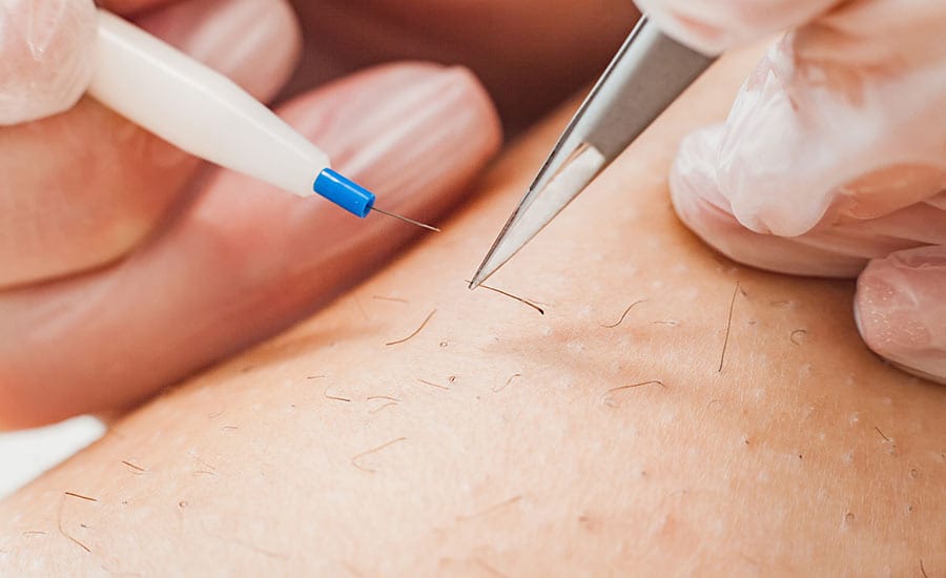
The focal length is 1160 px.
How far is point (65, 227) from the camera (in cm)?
10.8
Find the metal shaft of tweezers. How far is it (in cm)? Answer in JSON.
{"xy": [600, 132], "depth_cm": 8.6}
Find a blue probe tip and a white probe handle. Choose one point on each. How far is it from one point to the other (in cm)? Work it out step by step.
Blue probe tip: pixel (344, 192), depth ~ 10.2 cm
White probe handle: pixel (198, 108), depth ~ 10.5 cm
Difference in the image plane ~ 1.6 cm
Depth difference = 10.5 - 10.2 = 0.3 cm
Total distance = sqrt(difference in the image plane**2 + depth difference**2) = sqrt(1.6**2 + 0.3**2) = 1.6 cm
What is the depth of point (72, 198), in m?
0.107
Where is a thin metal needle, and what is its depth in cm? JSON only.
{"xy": [407, 220], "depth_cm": 10.6}
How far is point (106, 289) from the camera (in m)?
0.113
